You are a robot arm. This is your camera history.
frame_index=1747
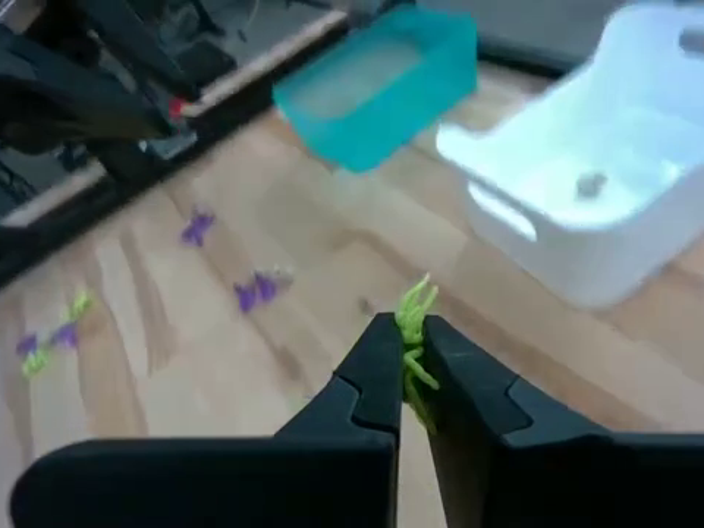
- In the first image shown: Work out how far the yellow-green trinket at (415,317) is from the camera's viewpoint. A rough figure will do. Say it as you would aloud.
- one hundred three millimetres
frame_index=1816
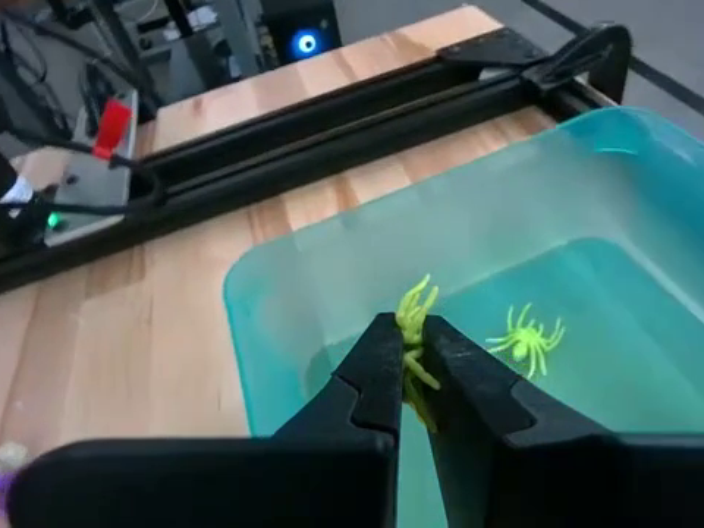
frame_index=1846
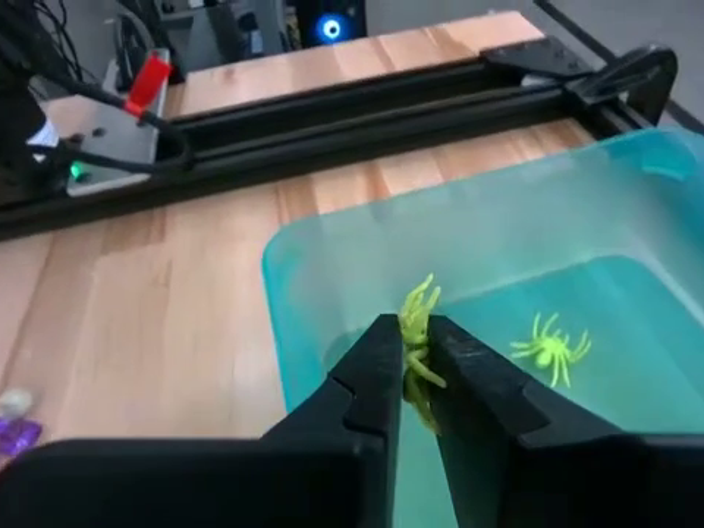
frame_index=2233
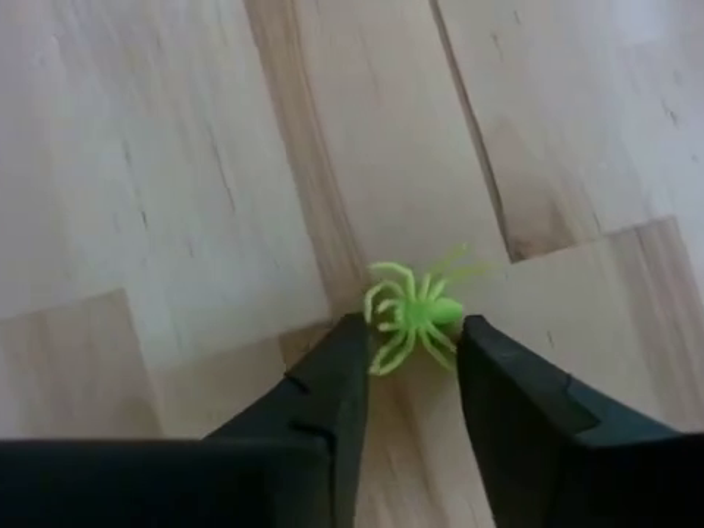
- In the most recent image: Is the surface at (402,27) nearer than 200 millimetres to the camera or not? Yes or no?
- yes
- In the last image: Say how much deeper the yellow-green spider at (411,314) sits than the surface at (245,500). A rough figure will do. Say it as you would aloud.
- seventy millimetres
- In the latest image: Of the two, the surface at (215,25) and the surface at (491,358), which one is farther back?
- the surface at (215,25)
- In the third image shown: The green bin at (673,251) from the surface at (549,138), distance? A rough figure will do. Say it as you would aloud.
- one hundred seventeen millimetres
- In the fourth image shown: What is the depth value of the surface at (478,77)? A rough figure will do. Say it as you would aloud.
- one hundred ten millimetres
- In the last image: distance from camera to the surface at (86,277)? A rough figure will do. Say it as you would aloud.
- one hundred six millimetres
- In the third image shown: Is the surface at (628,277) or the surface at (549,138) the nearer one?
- the surface at (628,277)
